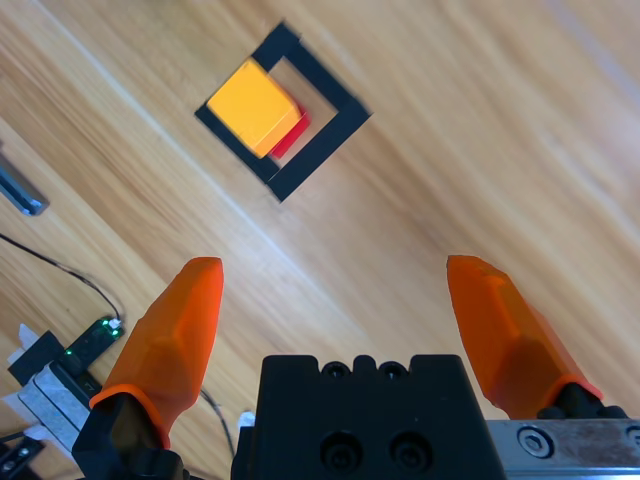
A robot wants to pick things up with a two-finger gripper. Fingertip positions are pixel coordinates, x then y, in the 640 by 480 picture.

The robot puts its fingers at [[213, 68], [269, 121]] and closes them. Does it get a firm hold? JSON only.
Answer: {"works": false, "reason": "finger_hits_object"}

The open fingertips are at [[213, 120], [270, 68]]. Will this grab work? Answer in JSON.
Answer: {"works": true}

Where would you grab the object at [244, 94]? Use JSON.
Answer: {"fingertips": [[229, 147], [292, 83]]}

